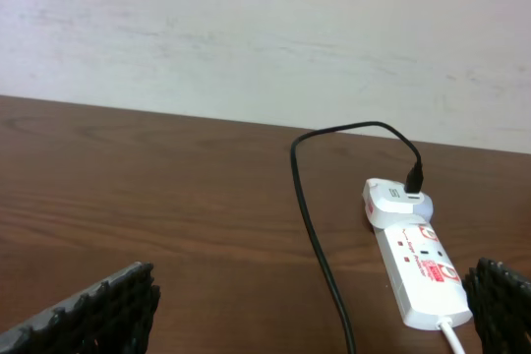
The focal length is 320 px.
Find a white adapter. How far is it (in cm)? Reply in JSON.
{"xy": [426, 280], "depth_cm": 29.6}
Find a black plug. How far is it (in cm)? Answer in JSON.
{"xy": [417, 183], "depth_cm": 37.5}
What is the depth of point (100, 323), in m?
0.070
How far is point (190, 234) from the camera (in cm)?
33.9
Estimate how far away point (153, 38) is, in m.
0.533
